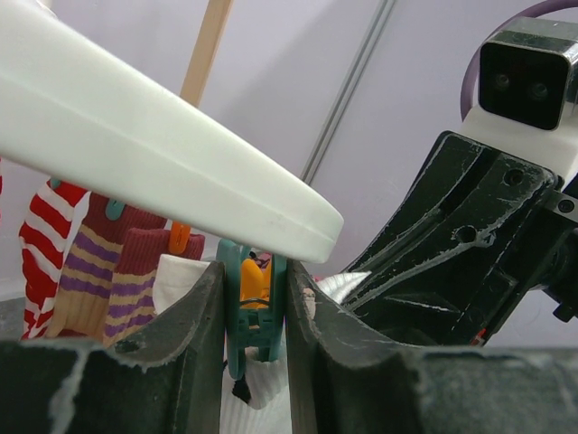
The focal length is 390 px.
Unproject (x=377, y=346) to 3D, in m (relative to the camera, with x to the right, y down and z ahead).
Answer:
(0.016, 0.023, 0.071)

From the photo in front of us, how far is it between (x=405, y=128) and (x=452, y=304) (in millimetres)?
824

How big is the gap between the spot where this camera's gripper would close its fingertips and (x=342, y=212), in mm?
931

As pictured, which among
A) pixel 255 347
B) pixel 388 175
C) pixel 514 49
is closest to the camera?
pixel 255 347

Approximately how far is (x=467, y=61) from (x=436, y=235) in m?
0.82

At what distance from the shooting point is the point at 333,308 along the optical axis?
95 mm

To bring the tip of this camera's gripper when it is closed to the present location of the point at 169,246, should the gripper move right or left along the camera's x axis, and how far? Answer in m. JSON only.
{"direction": "left", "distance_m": 0.084}

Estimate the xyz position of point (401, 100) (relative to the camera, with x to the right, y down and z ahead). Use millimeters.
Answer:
(266, -278, 956)

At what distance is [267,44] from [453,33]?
1.374ft

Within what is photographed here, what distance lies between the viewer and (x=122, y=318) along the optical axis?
1.020 ft

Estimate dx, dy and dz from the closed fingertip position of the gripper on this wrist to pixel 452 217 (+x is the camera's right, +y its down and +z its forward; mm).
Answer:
(88, -19, 38)

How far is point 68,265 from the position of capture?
0.32 m

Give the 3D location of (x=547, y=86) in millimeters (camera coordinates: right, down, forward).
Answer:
(114, -58, 181)

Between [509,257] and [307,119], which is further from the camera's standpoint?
[307,119]

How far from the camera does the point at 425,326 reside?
19.4 centimetres

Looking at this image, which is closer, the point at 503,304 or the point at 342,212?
the point at 503,304

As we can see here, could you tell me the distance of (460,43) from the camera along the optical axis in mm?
870

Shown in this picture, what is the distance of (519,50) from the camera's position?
0.594ft

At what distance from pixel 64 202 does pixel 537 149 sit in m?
0.31

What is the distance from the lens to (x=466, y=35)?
0.86 meters

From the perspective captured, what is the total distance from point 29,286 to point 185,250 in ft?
0.46

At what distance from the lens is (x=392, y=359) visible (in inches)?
1.54

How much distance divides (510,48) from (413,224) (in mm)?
90

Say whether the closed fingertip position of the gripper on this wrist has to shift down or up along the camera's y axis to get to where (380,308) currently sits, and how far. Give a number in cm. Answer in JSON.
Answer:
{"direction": "down", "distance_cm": 2.2}

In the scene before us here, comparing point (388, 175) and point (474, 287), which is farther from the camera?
point (388, 175)

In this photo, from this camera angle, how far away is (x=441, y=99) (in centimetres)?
90.3

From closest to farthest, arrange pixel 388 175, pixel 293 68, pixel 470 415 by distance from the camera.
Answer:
pixel 470 415
pixel 293 68
pixel 388 175
